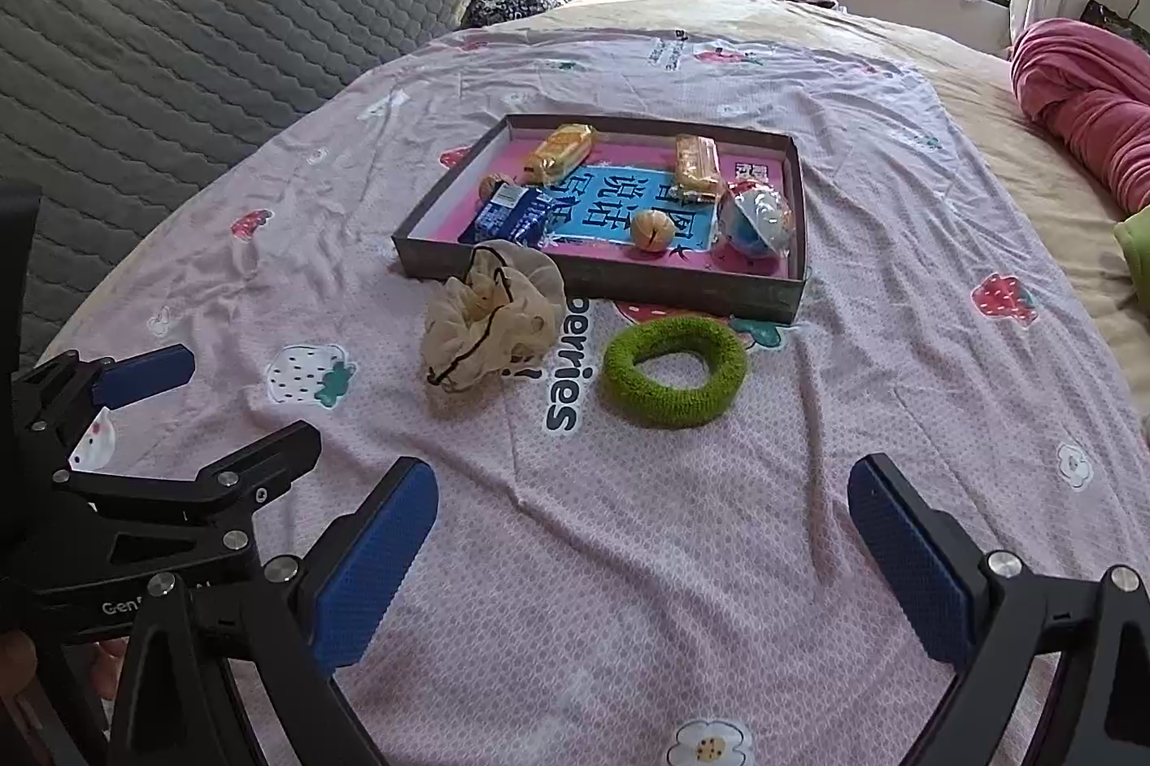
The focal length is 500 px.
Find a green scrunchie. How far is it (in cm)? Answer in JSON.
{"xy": [661, 406], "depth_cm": 24.6}
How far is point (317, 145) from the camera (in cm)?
52.8
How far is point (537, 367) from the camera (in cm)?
29.1
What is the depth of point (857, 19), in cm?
123.4
